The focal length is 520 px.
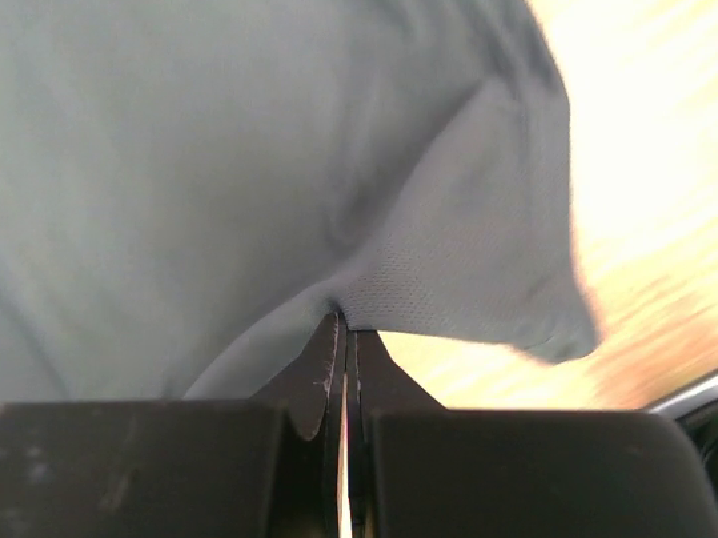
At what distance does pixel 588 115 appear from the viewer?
0.709 feet

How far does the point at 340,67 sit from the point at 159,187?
0.098 m

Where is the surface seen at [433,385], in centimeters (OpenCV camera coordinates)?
(3.6, 5.7, 25.4)

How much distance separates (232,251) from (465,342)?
0.118 m

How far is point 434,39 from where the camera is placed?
8.39 inches

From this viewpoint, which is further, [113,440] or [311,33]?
[311,33]

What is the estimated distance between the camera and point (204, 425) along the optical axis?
1.34 inches

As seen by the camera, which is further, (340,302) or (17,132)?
(17,132)

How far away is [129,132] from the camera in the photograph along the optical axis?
233 mm

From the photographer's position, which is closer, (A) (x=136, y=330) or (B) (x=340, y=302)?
(B) (x=340, y=302)

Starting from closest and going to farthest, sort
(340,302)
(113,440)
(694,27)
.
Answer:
(113,440)
(340,302)
(694,27)

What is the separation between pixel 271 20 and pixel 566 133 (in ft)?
0.432

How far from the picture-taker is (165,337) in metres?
0.258

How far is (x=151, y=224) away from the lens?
0.244 m

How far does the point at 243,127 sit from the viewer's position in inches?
9.01

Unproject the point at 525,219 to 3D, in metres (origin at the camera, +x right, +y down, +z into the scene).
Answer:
(0.069, -0.021, 0.218)

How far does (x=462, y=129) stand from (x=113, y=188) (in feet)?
0.524

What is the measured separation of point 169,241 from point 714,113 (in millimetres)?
242

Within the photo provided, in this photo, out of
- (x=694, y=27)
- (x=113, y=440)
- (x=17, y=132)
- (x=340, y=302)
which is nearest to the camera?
(x=113, y=440)

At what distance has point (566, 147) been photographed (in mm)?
216

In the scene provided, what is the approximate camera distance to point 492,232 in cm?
21.2

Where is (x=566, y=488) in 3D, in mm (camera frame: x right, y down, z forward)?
(13, 13, 32)
